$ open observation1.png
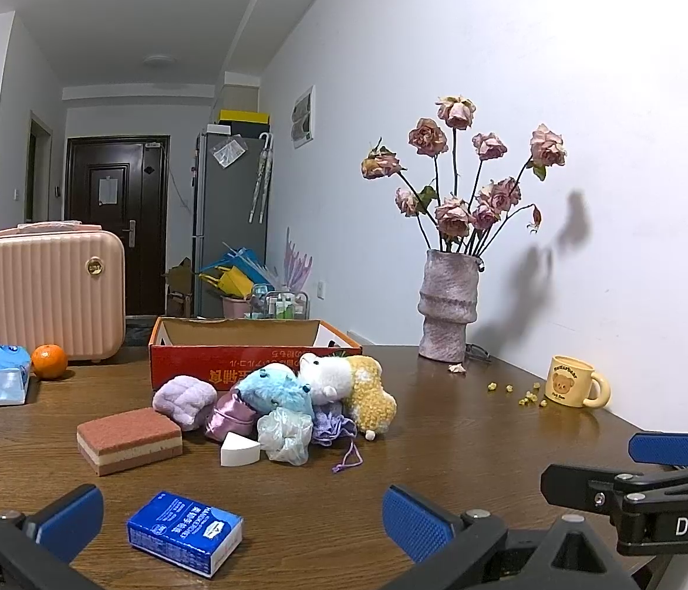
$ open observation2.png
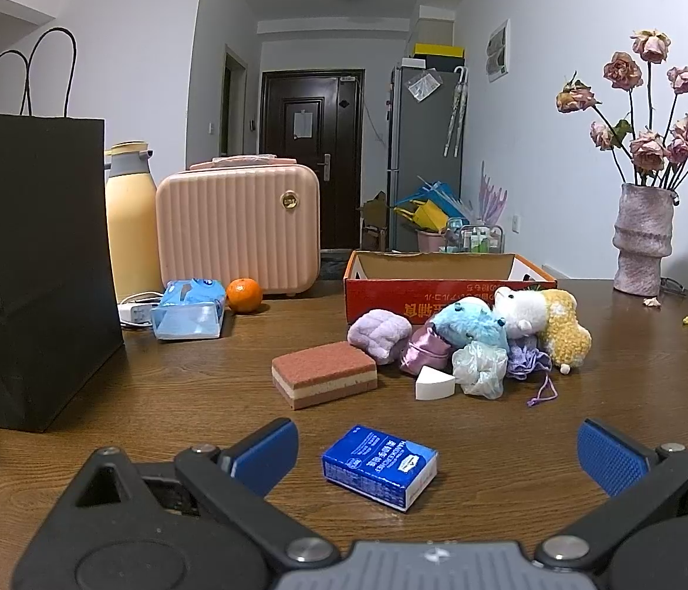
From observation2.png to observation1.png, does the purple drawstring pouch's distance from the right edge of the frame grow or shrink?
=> grow
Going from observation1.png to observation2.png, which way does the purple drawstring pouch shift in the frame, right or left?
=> right
